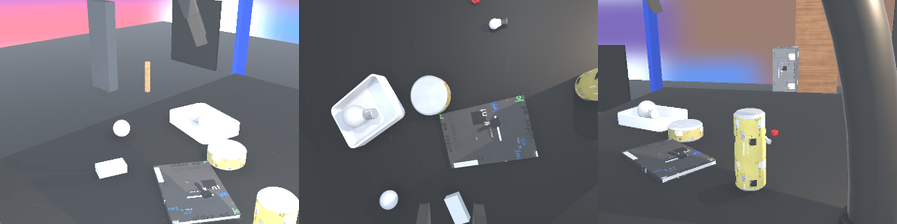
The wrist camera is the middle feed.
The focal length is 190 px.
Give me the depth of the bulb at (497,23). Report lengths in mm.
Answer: It's roughly 369 mm from the lens.
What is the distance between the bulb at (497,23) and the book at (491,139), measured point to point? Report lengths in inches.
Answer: Approximately 9.1 in.
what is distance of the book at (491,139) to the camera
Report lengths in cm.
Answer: Looks like 39.1 cm.
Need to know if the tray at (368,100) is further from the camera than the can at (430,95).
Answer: yes
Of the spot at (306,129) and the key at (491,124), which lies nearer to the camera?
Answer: The key at (491,124) is closest.
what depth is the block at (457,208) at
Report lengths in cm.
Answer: Depth: 40.9 cm.
